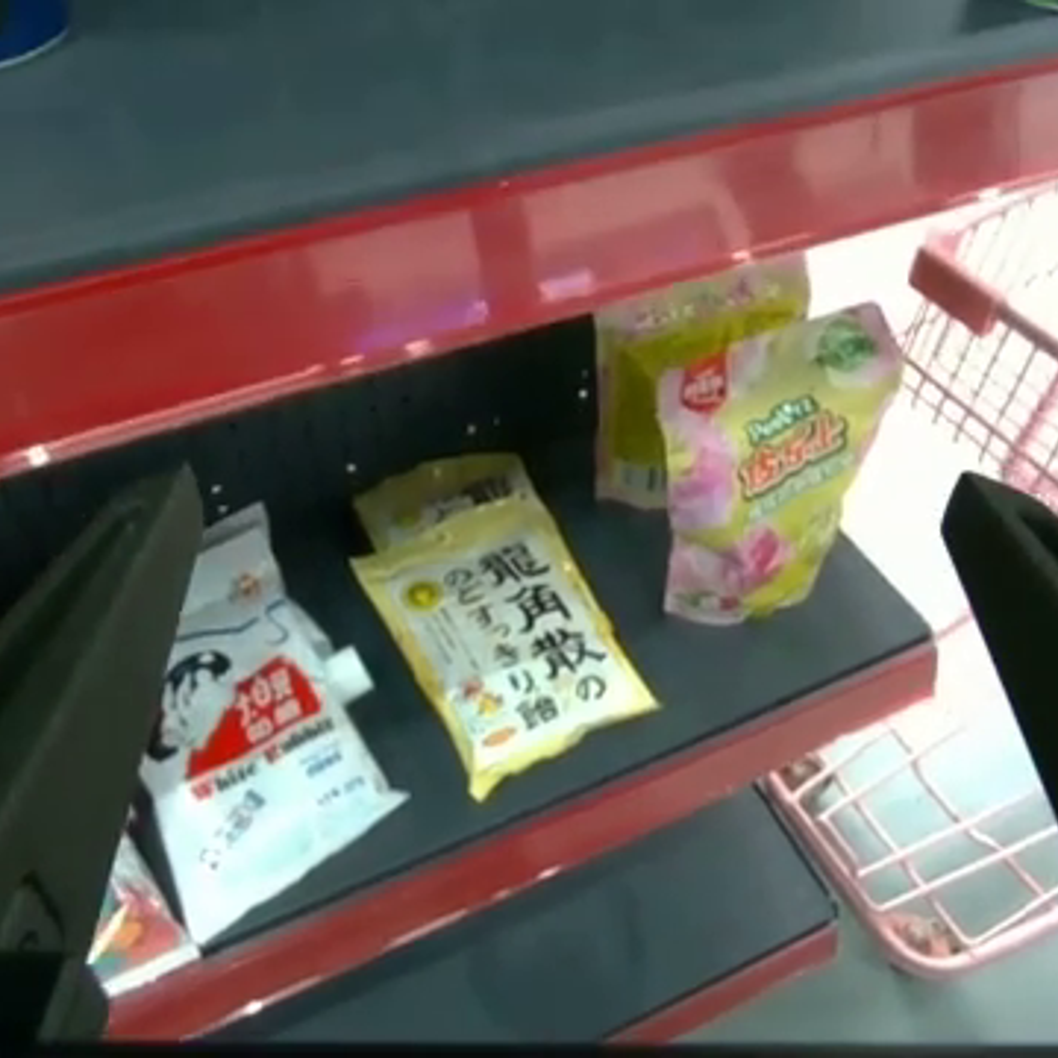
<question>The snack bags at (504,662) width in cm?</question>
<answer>13.1 centimeters</answer>
